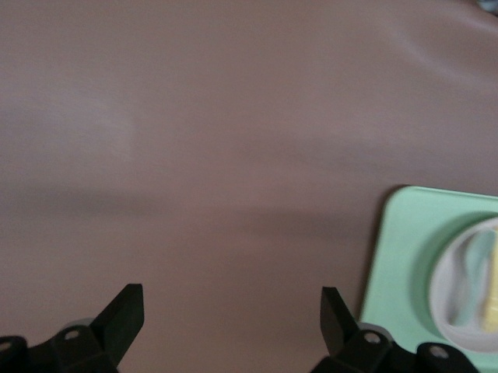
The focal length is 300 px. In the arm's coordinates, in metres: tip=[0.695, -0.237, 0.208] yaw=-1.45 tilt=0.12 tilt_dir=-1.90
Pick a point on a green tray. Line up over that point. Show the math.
Green tray: pixel (422, 217)
Where the gripper would land: (225, 216)
Gap right in the picture ≈ 0.260 m
Gap up in the picture ≈ -0.011 m
Picture right, in the arm's axes = (cos(yaw), sin(yaw)) = (cos(-1.45), sin(-1.45)) = (0.121, -0.993)
Picture up, in the arm's axes = (-sin(yaw), cos(yaw)) = (0.993, 0.121)
Move = gap right · picture right + gap up · picture up = 0.260 · (0.121, -0.993) + (-0.011) · (0.993, 0.121) = (0.021, -0.260) m
Goal = tip + move = (0.695, -0.237) + (0.021, -0.260) = (0.716, -0.497) m
Distance to move = √(0.021² + (-0.260)²) = 0.261 m
Lined up to begin with (within 0.02 m)? 0.261 ≥ 0.02, so no
